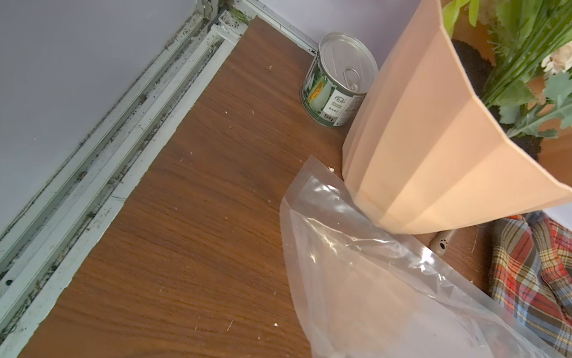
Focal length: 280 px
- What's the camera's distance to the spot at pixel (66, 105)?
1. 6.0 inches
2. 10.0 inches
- 2
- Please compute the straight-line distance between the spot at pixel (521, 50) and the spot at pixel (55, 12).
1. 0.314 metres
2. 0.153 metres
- 1
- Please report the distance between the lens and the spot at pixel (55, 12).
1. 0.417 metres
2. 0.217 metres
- 2
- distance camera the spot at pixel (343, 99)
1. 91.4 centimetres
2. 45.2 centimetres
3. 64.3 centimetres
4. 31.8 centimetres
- 4
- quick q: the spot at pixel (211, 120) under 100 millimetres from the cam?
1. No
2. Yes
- 1
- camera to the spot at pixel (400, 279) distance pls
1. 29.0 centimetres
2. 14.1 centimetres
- 1
